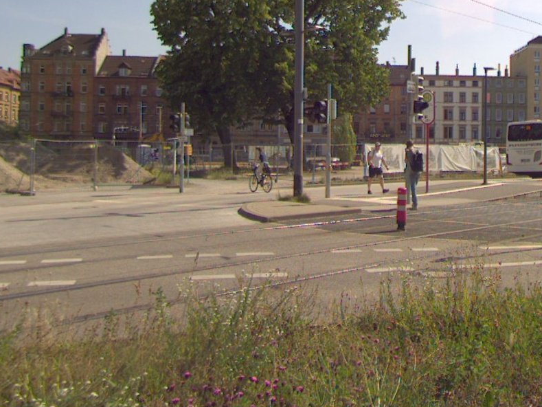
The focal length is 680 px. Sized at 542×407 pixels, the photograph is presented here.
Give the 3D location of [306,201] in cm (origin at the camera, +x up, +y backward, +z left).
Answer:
(5, -1738, -95)

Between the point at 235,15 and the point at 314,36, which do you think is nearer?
the point at 235,15

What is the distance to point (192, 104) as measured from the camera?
4979 cm

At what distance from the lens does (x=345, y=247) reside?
10.4m

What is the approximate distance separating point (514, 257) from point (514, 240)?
5.80 ft

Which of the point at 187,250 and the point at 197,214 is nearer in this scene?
the point at 187,250

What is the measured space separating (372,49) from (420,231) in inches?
1674

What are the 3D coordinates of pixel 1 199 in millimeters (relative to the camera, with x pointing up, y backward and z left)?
(201, -22646, 8256)

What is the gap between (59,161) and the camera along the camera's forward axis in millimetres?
39233

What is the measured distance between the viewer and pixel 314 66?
48.1 meters

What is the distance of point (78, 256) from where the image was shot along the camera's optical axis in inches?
394

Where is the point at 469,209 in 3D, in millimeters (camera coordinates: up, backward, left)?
(-173, -16559, -4979)

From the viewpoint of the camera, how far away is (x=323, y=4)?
2140 inches

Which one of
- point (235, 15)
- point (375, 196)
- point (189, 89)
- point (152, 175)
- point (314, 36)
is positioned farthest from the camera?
point (314, 36)

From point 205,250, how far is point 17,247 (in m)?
2.98

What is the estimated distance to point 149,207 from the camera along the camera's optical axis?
58.3 ft

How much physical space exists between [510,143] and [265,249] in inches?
1151

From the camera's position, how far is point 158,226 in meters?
13.5

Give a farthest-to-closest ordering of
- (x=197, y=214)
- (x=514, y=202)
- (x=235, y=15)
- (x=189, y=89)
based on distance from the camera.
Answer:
(x=189, y=89) → (x=235, y=15) → (x=514, y=202) → (x=197, y=214)

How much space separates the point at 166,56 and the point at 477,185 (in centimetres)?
3191

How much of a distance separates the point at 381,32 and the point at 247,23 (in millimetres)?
11870

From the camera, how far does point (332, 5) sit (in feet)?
177

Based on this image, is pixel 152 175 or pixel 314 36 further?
pixel 314 36
